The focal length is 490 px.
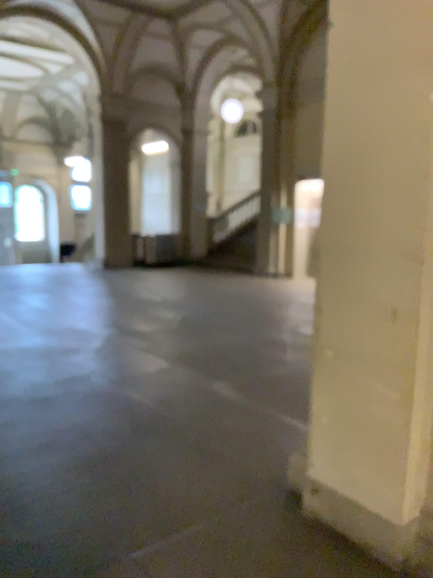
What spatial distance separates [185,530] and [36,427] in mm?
1647

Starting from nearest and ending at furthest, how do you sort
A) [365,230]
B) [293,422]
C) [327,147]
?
[365,230], [327,147], [293,422]

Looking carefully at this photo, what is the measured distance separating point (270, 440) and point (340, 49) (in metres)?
2.51

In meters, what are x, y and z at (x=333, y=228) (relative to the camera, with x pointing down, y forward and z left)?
(-0.28, 2.35, -0.56)

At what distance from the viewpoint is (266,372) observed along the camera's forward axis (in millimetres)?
4898

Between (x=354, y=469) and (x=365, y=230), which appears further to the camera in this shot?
(x=354, y=469)

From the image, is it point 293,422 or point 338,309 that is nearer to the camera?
point 338,309

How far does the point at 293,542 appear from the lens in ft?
7.86

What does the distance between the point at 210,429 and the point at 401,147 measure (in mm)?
2429

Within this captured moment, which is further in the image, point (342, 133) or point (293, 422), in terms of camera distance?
point (293, 422)

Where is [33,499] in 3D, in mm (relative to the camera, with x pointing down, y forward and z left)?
(1162, 2697, 1009)

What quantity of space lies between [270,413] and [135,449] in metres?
1.19

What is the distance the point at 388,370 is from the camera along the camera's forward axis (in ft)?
7.16

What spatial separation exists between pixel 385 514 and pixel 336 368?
0.69 meters

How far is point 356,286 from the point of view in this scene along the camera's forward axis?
2.28 metres

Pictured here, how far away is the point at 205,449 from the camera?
332 cm

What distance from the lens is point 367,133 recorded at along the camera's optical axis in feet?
7.13

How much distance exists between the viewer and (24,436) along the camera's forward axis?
345 cm

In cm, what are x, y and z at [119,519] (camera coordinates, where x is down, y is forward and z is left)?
(120, 253, 51)

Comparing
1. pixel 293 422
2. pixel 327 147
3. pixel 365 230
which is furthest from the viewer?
pixel 293 422

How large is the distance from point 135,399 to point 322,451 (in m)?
2.06

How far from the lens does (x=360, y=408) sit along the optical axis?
231 cm

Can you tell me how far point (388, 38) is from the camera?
2.07 m
